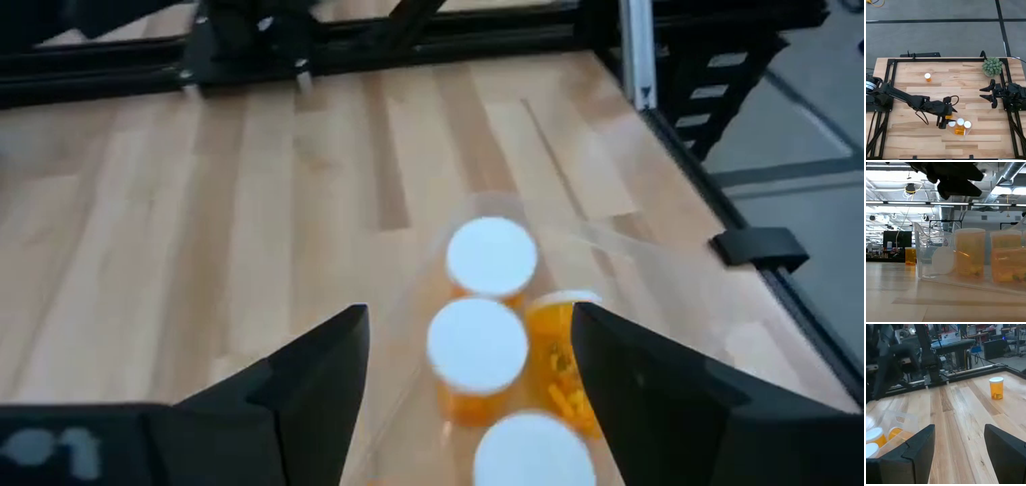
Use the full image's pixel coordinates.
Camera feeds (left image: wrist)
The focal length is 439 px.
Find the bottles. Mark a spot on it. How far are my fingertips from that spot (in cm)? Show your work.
Where the fingertips would meet: pixel (475, 323), depth ≈ 11.0 cm
Bottles: pixel (475, 343), depth ≈ 19.0 cm
Forward = object depth − fingertip depth = 19.0 − 11.0 = 8.0 cm
Right of the fingertips ≈ 0.7 cm
Down from the fingertips ≈ 2.3 cm
Total distance = √(forward² + right² + down²) = √(8.0² + 0.7² + 2.3²) = 8.4 cm
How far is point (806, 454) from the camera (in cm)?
4.5
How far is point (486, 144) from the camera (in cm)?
38.5
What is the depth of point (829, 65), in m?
2.002
